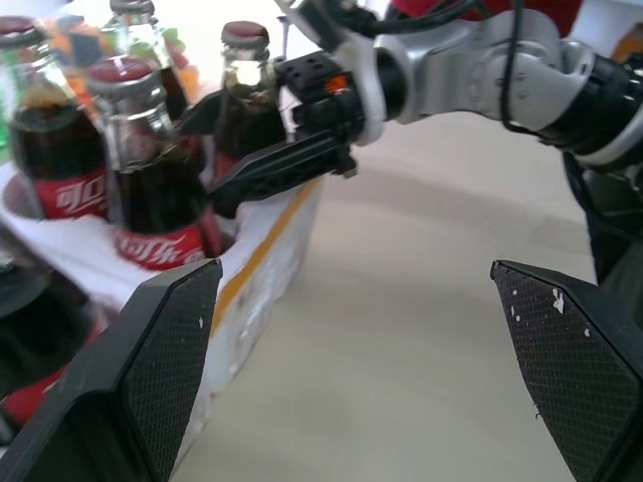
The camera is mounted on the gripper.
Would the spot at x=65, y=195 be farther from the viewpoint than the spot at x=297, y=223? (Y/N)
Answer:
N
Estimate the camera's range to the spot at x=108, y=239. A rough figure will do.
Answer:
8 in
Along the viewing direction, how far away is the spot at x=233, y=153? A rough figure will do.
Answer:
10 in
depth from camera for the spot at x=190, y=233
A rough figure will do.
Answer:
8 in
